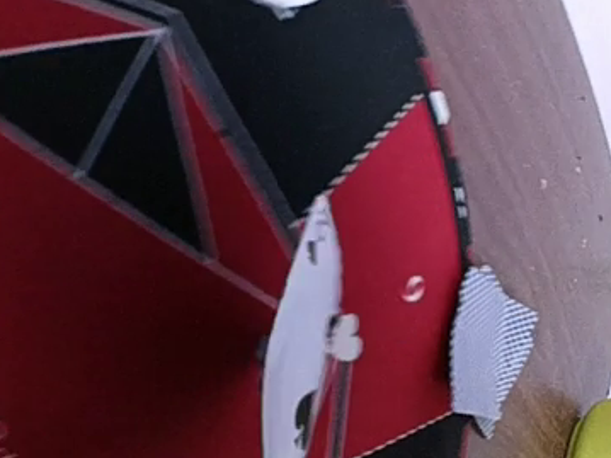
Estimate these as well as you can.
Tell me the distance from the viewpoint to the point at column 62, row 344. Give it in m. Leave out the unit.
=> 0.115
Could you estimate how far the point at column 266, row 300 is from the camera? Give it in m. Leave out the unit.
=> 0.160
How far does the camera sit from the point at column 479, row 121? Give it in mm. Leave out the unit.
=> 266
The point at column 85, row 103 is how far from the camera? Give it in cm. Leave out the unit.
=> 11.8
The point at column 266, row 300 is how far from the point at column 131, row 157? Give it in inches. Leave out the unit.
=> 2.2
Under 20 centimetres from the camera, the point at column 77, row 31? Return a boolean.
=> True
